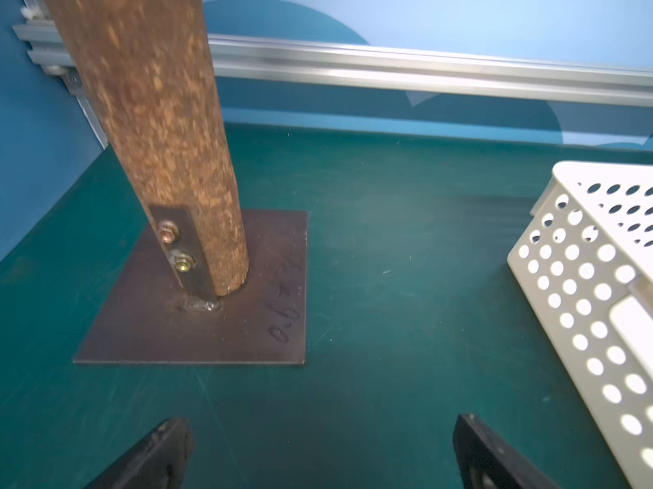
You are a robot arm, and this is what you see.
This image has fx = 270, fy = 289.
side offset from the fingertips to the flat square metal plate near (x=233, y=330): left 5.9 centimeters
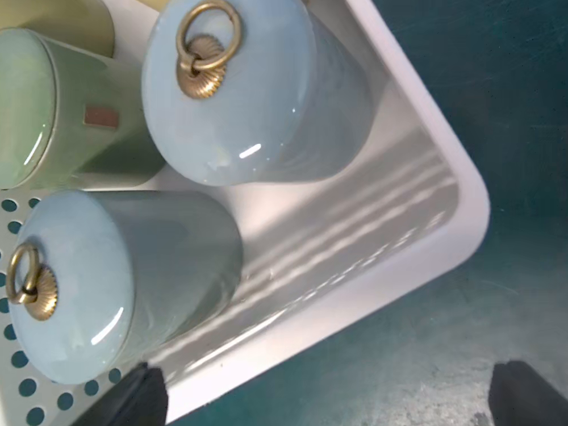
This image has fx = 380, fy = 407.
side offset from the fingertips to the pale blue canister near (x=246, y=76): left 2.8 centimeters
